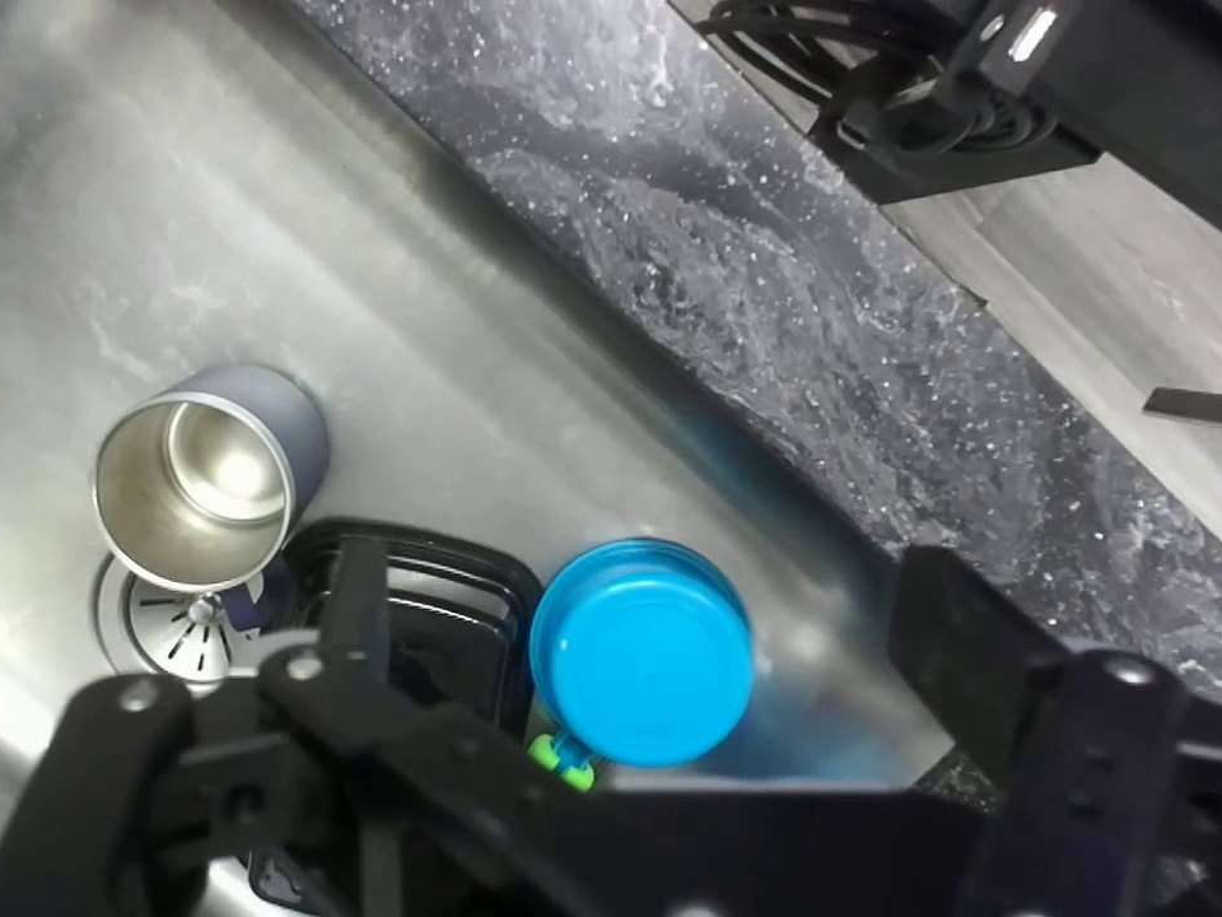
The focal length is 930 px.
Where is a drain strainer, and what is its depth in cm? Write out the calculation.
Location: (164, 628)
Endpoints: (95, 614), (257, 634)
Apparent size = √((257 - 95)² + (634 - 614)²) = 163 px
True size ≈ 8.9 cm
Depth = focal length · true size / apparent size = 930 · 8.9 / 163 = 50.8 cm
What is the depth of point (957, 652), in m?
0.14
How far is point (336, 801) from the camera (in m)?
0.11
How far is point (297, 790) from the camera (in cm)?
11.5
